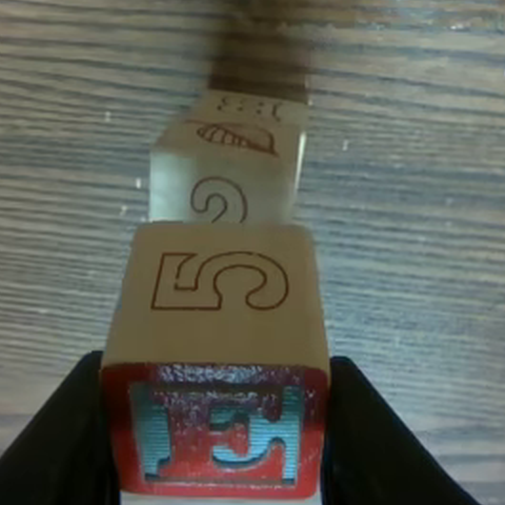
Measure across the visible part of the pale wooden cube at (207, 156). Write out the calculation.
Real size ≈ 3.3 cm
Edges: (151, 154), (301, 160)
Apparent size = √((301 − 151)² + (160 − 154)²) = 150 px
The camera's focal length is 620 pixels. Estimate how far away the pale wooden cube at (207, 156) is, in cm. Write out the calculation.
Distance = focal length × real size / apparent size = 620 × 3.3 / 150 = 13.6 cm
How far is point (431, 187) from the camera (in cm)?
18.4
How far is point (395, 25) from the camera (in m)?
0.170
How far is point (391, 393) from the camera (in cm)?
20.9
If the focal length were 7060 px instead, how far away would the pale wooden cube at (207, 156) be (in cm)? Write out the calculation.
Distance = focal length × real size / apparent size = 7060 × 3.3 / 150 = 155.3 cm
